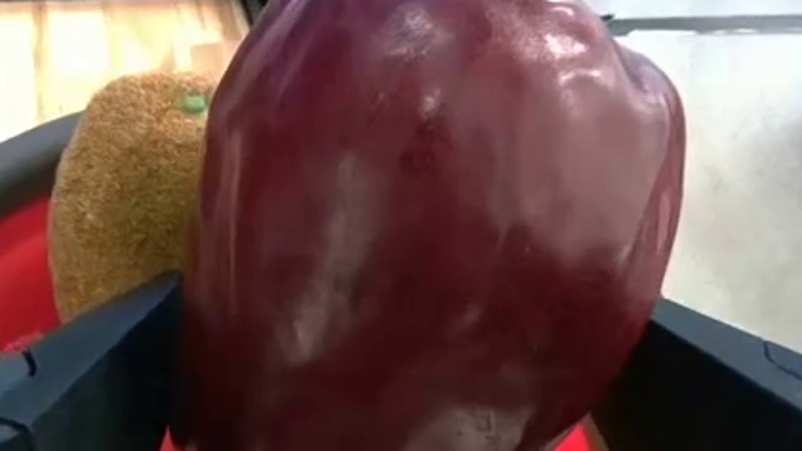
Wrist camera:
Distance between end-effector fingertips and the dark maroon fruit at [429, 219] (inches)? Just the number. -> 1.8
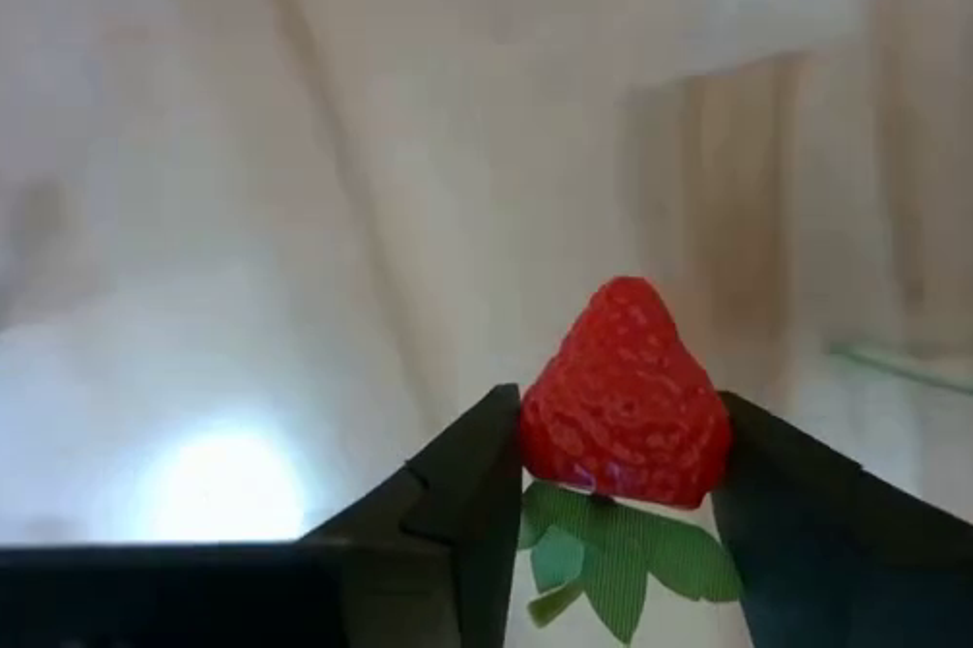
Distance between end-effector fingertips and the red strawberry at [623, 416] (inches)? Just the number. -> 0.9
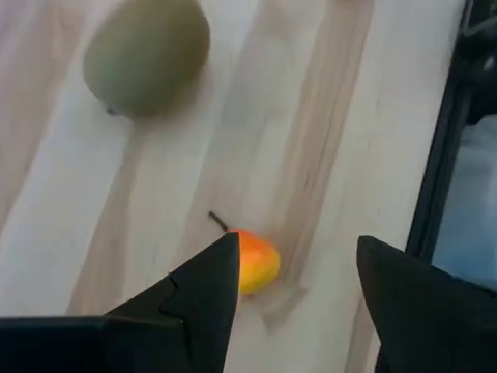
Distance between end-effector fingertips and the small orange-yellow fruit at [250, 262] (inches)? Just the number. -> 3.2
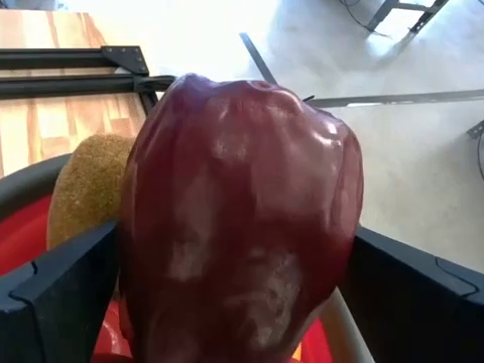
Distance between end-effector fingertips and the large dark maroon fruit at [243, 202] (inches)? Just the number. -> 1.4
